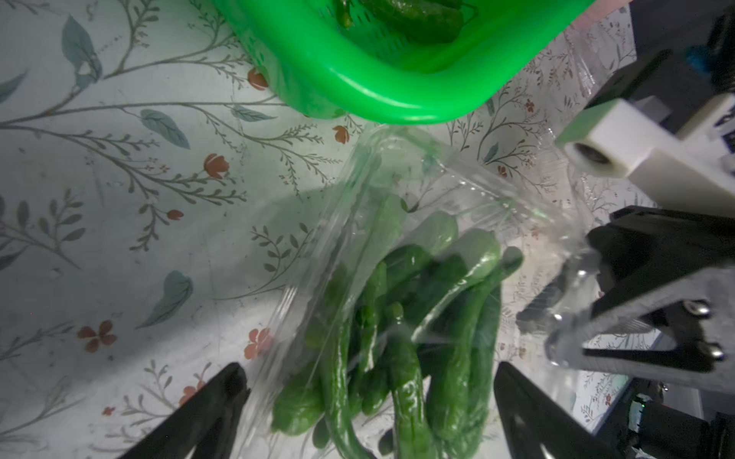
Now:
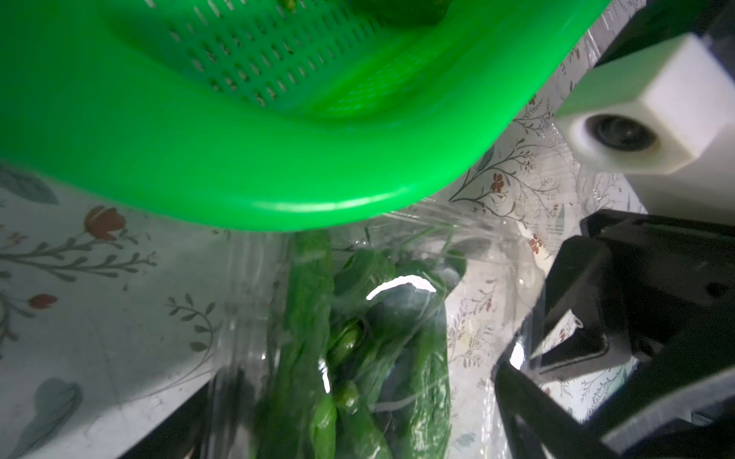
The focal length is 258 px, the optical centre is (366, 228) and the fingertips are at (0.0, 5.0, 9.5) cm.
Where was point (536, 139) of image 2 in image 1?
[535, 141]
